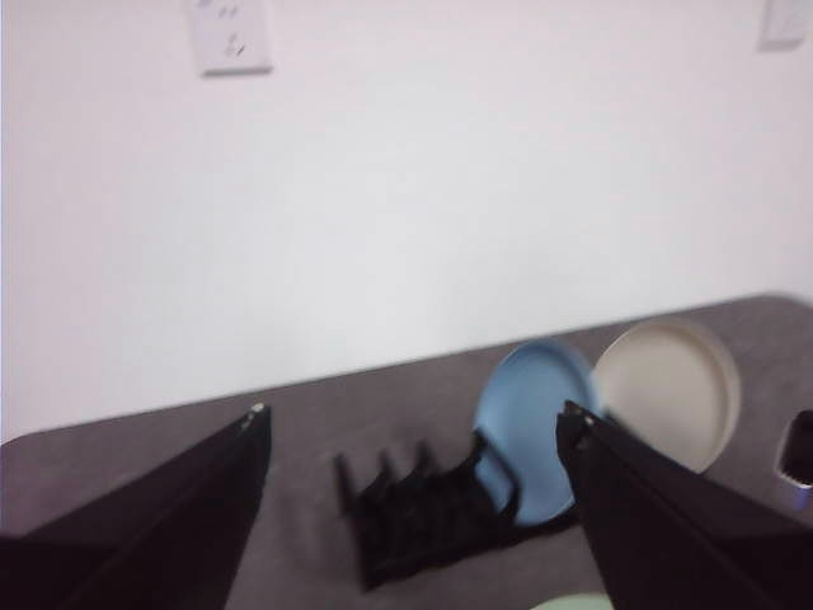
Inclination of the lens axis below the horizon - 26 degrees
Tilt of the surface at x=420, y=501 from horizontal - 7 degrees
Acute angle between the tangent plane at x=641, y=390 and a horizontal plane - 56 degrees
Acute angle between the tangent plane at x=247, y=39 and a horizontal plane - 89 degrees
